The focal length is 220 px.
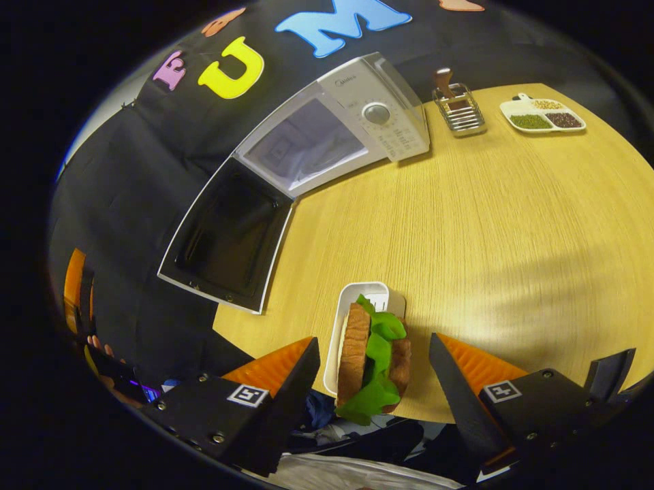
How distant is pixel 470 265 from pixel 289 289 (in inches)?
12.93

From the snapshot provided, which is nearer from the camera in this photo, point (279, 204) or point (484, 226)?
point (484, 226)

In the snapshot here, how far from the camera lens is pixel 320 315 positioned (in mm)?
333

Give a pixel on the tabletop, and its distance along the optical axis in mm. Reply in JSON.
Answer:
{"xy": [514, 224], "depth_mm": 183}

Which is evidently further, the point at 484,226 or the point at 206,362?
the point at 206,362

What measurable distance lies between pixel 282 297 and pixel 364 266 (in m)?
0.21

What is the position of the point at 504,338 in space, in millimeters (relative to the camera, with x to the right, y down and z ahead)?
(166, 106, 140)

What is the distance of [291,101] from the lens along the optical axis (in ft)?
1.01

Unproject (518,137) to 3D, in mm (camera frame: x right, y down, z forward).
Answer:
(309, -219, 217)

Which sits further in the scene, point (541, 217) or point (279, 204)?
point (279, 204)

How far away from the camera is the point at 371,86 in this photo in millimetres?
234

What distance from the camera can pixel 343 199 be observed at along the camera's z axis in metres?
0.45

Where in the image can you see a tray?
(343,320)

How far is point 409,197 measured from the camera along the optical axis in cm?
32.3

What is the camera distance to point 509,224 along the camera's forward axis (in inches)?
7.40

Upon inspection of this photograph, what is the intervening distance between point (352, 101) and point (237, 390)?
0.39m

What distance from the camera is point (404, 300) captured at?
24.0 centimetres

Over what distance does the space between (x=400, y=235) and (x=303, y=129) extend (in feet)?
1.11

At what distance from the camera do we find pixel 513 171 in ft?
0.68
